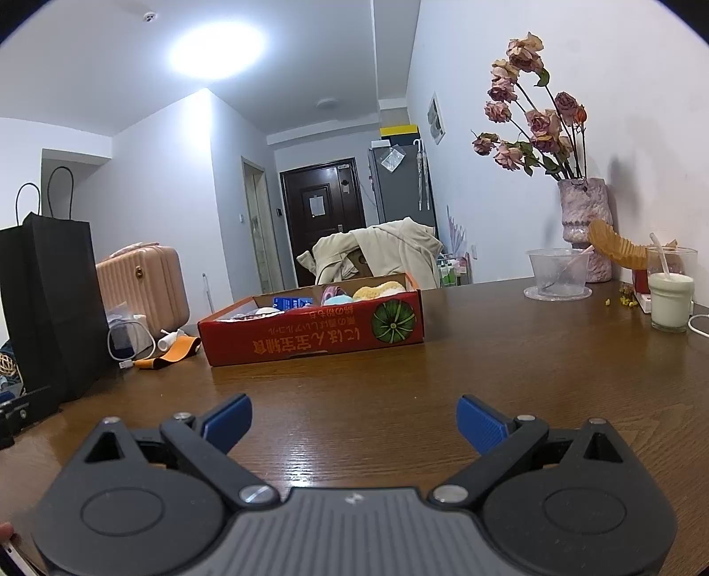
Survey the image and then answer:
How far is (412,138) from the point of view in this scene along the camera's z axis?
9.581 feet

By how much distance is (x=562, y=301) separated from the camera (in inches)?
19.96

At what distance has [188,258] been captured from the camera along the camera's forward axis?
2831mm

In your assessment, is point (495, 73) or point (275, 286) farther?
point (275, 286)

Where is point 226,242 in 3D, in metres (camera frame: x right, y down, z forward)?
(-1.230, -0.734, 2.896)

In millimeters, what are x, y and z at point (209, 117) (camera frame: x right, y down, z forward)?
(-1429, -1977, 2531)

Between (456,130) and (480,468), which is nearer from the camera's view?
(480,468)

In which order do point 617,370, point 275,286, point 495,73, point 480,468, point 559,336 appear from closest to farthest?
point 480,468
point 617,370
point 559,336
point 495,73
point 275,286

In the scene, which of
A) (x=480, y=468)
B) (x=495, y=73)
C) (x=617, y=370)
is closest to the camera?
(x=480, y=468)

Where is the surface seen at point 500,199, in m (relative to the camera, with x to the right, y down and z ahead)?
(0.655, -0.553, 1.333)

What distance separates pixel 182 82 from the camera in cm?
215.0

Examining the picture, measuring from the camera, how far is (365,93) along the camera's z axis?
131.88 inches

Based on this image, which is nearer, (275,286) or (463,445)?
(463,445)

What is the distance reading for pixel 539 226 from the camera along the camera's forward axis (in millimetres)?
1006

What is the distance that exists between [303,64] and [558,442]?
11.513 feet

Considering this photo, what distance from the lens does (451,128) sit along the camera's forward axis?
1.804 metres

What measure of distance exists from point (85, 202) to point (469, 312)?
4246mm

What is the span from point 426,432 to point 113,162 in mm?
4055

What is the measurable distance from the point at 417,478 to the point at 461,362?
0.622ft

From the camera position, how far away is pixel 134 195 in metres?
2.684

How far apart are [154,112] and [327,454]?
3.835m

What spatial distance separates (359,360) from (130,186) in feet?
11.779

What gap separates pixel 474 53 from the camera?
104.8 cm
